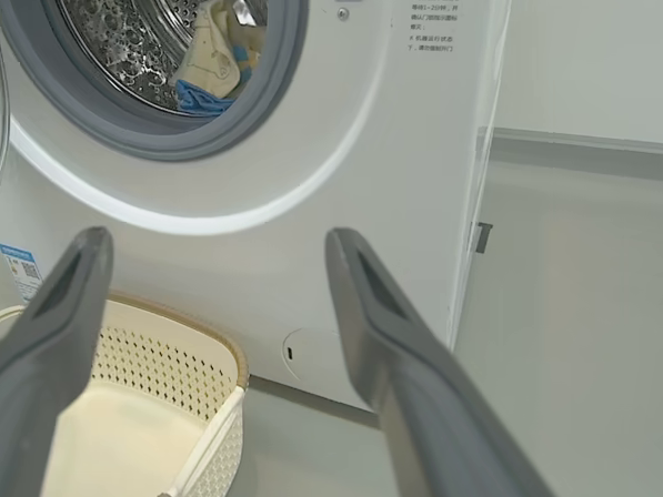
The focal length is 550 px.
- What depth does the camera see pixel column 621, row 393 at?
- 674 millimetres
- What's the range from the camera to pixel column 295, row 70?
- 426 millimetres
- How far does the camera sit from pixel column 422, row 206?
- 445 millimetres
